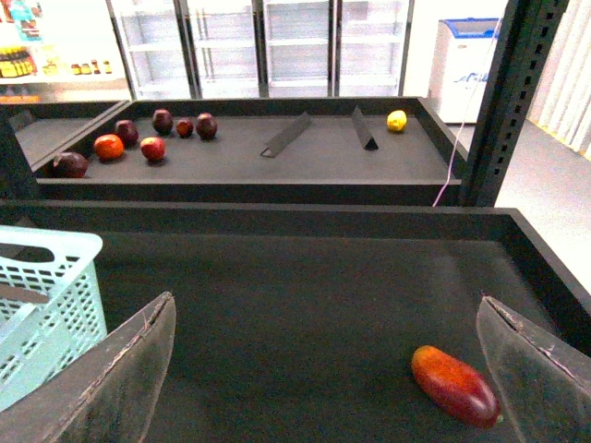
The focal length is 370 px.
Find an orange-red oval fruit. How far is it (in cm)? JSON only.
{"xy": [454, 385], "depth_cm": 46.7}
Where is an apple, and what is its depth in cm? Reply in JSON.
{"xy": [152, 147], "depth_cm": 114.4}
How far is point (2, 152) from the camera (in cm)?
81.7
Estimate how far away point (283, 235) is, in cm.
83.2
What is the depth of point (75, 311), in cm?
50.3
